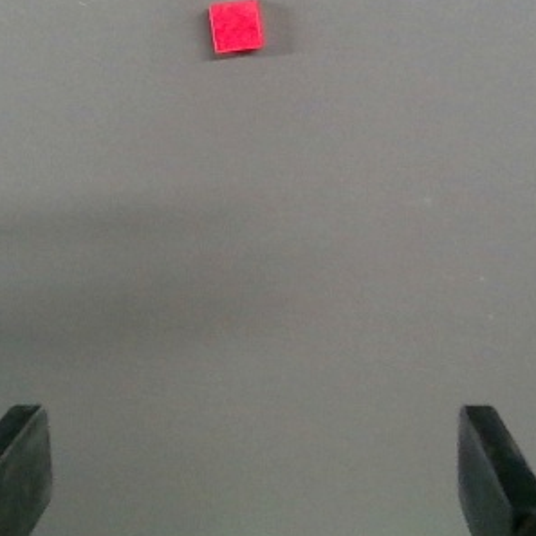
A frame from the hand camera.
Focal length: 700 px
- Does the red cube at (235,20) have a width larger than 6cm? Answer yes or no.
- no
